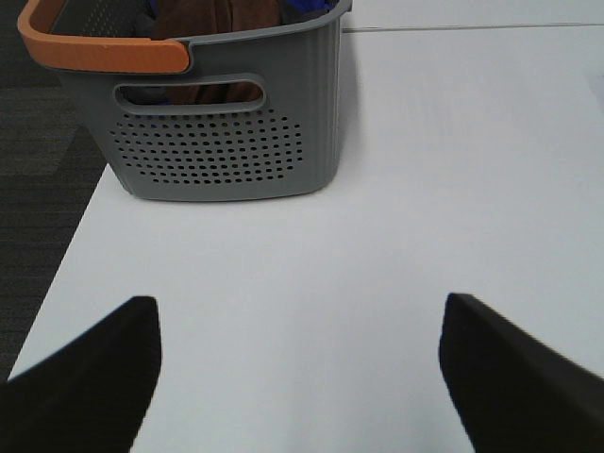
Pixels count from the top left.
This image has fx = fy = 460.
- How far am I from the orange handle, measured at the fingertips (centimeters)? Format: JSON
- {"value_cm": 28.2}
